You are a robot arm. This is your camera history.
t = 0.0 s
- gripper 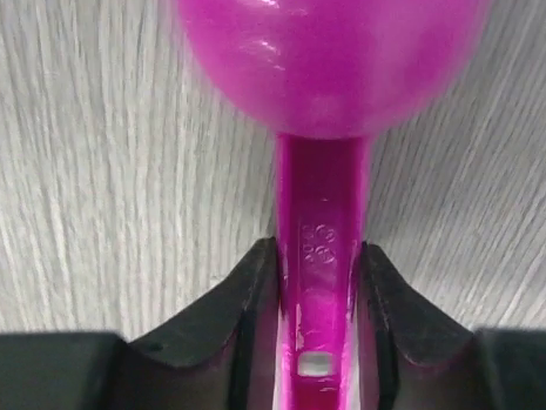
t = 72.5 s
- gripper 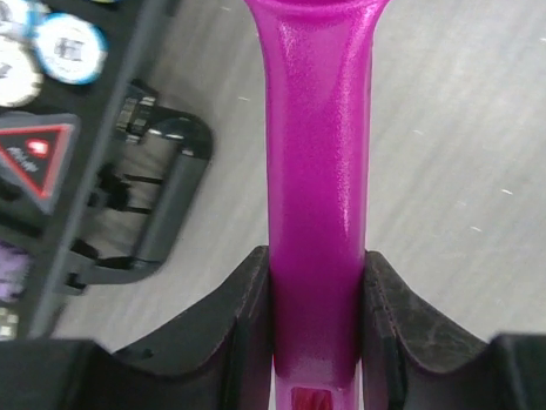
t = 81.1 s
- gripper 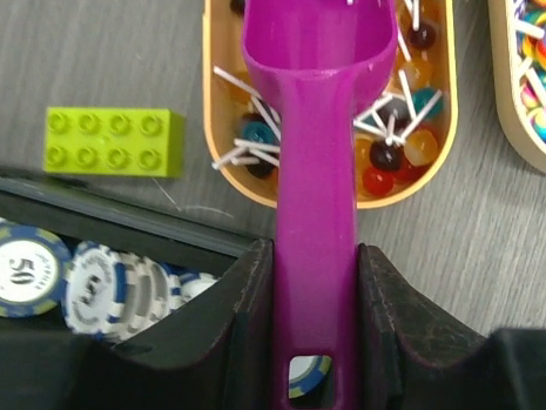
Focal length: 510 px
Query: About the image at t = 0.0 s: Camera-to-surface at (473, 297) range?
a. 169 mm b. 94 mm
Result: a. 169 mm
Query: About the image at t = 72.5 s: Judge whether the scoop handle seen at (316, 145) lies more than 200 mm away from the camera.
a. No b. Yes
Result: a. No
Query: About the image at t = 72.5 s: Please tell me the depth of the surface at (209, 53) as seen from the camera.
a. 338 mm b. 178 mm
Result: a. 338 mm
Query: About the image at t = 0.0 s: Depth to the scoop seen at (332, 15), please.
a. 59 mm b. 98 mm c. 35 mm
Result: b. 98 mm
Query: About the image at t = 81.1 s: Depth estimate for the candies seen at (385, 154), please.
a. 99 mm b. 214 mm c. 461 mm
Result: b. 214 mm
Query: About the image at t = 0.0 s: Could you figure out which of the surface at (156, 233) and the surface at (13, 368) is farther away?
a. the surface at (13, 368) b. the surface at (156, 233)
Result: b. the surface at (156, 233)
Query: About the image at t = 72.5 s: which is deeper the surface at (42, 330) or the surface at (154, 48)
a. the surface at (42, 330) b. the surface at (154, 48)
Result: a. the surface at (42, 330)
